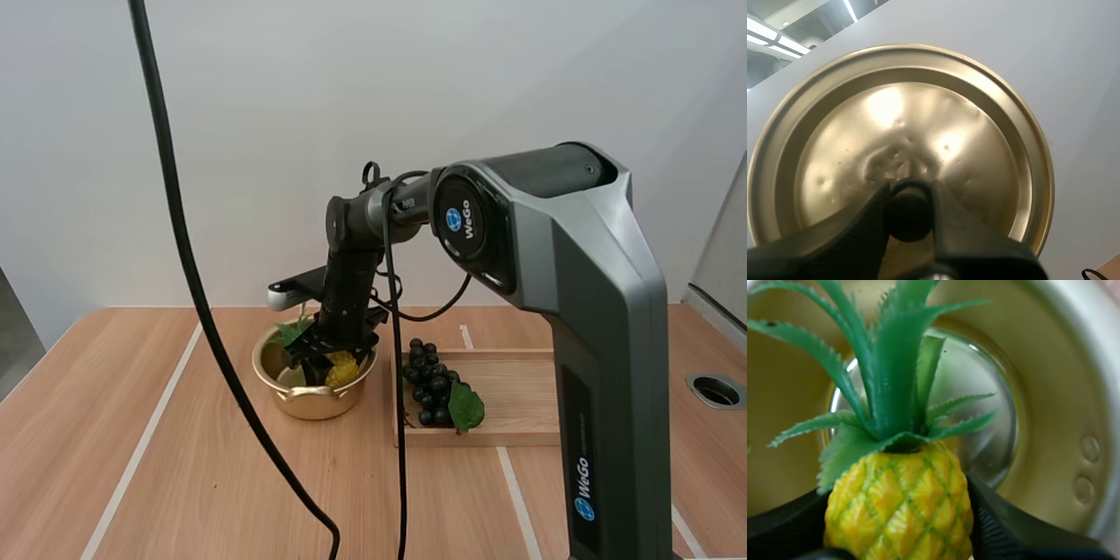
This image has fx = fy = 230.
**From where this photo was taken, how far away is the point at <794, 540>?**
7.3 centimeters.

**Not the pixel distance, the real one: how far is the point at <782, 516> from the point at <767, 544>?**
0.9 centimeters.

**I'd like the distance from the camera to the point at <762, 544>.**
6.2 centimeters.

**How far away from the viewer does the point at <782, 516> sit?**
7.1 centimeters.

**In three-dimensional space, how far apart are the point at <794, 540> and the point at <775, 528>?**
1.0 centimeters.

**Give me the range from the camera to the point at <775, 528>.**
6.5 centimeters.

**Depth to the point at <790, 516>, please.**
7.2 centimeters.

